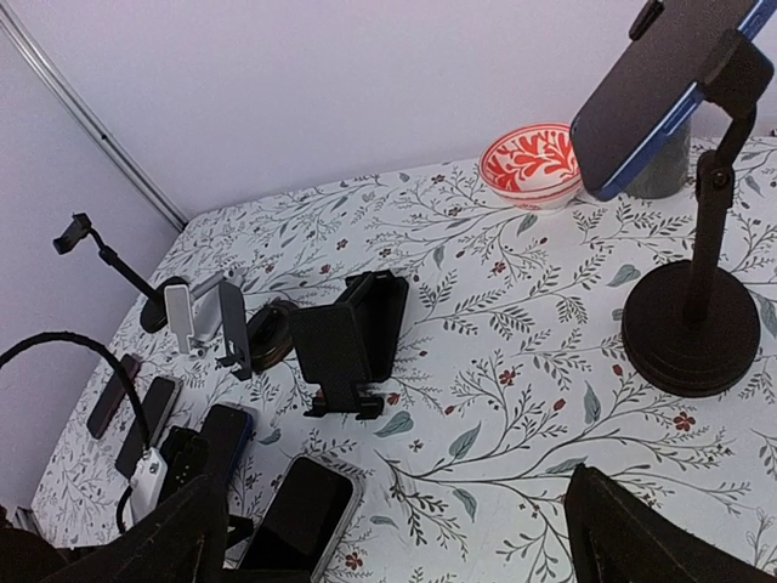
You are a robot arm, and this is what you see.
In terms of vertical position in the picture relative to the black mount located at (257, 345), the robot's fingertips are further down.
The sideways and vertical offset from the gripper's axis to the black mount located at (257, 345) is 0.15 m to the left and 0.16 m down.
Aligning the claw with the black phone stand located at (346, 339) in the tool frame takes 0.04 m to the left and 0.09 m down.
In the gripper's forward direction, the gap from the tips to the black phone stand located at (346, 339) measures 0.22 m.
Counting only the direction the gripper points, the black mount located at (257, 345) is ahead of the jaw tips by 0.31 m.
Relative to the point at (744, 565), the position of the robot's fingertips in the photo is higher.
